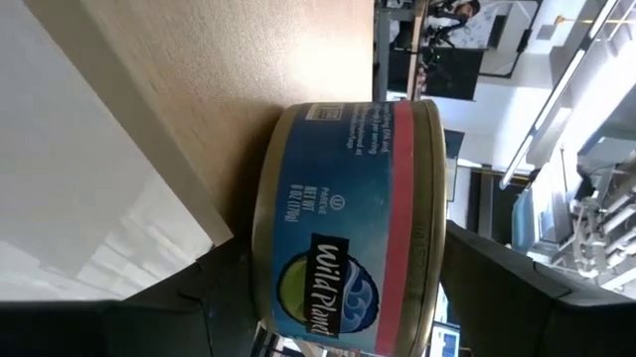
<question>Check the wrist cam and decide if the hand goes up or down to aim at the blue Wild Planet can seen at [347, 228].</question>
<answer>up</answer>
<question>left or right to line up w/ the gold lid seen at [436, 247]?</question>
<answer>right</answer>
